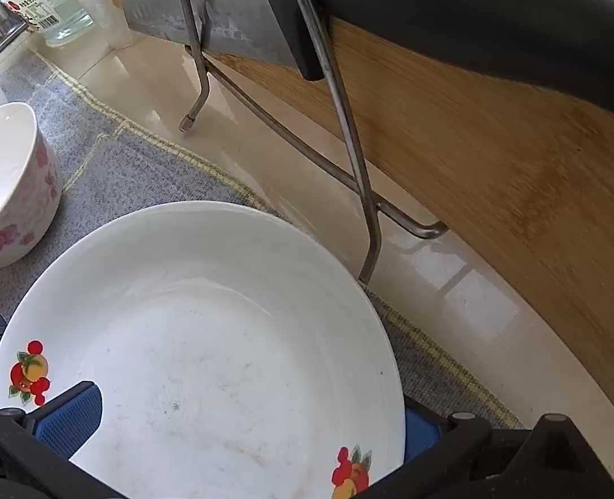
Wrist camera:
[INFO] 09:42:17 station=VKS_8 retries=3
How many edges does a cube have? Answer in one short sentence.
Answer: A cube has 12 edges.
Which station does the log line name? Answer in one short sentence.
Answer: The log line names station VKS_8.
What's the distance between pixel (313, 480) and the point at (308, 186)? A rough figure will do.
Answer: ~134 mm
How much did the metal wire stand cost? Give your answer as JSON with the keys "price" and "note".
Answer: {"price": null, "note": "The photo can't show what the stand cost."}
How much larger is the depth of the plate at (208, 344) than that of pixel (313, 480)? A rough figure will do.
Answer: ~33 mm
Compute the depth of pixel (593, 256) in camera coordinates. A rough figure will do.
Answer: ~88 mm
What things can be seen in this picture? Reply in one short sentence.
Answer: There is a white dish with fruit designs, part of a cup or bowl with pink flowers, a grey cloth, a metal wire stand, a wooden board, part of a clear bottle and the gripper's fingers.
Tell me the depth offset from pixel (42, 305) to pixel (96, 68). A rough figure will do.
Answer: ~137 mm
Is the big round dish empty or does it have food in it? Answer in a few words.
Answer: Empty, with no food.
